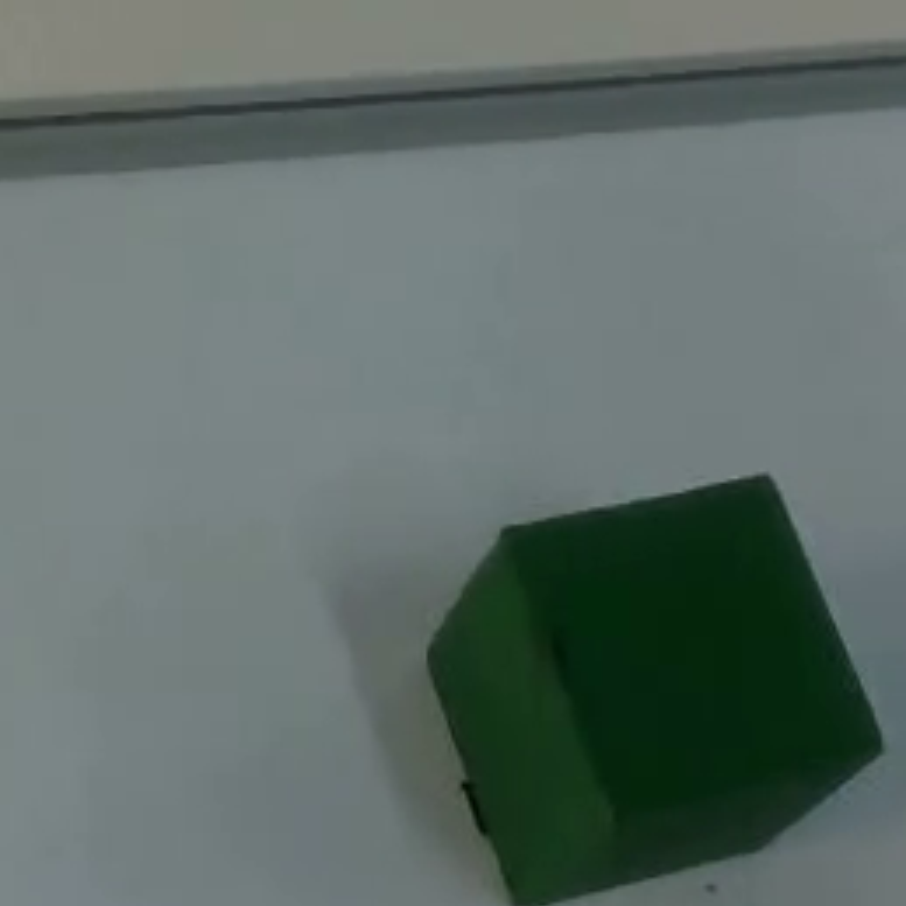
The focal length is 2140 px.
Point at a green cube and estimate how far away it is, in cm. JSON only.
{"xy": [648, 687], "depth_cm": 32.4}
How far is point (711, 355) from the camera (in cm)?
42.0
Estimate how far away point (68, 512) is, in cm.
37.4
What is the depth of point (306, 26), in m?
0.435
